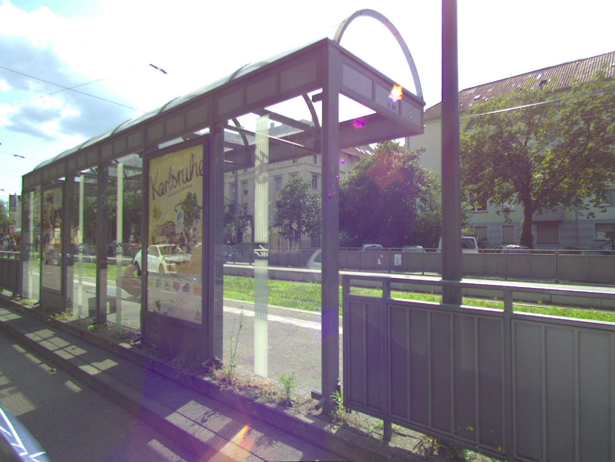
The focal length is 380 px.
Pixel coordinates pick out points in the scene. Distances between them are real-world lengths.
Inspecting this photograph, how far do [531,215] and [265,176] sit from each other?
37459mm

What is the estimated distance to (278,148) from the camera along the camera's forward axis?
5.26m

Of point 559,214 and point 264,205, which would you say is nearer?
point 264,205

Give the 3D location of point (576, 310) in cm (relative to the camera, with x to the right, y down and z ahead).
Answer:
(554, 160, 786)

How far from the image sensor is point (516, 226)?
116 feet

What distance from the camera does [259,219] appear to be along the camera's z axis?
3.15 m

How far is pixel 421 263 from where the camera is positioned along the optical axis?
46.7 feet

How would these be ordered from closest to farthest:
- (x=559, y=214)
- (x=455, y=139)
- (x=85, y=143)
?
(x=455, y=139), (x=85, y=143), (x=559, y=214)

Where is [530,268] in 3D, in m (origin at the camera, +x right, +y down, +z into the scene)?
(6.95, 1.13, 11.90)

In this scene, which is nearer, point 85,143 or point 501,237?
point 85,143

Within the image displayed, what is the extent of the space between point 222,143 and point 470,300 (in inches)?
311

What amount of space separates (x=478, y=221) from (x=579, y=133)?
18.1 metres

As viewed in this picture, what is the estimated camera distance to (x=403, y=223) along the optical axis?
2979cm

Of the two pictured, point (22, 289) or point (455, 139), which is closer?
point (455, 139)

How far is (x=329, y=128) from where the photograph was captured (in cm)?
265

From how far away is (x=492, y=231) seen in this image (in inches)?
1440

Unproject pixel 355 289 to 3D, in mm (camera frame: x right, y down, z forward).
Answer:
(1470, 1757, 11793)

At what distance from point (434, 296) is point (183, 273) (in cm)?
1242

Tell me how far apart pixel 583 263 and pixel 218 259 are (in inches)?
454

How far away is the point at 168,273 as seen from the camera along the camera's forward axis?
61.6 ft

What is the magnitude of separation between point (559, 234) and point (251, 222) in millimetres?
37195

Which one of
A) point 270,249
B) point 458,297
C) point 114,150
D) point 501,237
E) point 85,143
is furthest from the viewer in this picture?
point 501,237

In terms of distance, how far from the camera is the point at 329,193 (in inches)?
103
